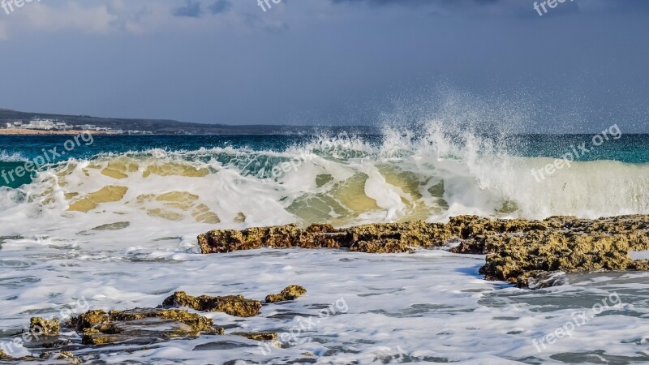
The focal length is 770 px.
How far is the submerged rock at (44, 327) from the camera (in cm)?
558.6
